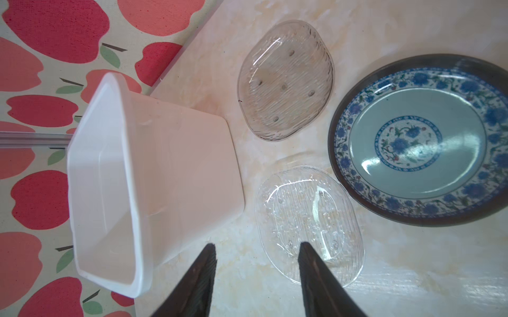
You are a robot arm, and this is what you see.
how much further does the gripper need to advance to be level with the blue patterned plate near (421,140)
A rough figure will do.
10 cm
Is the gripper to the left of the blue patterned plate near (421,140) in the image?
yes
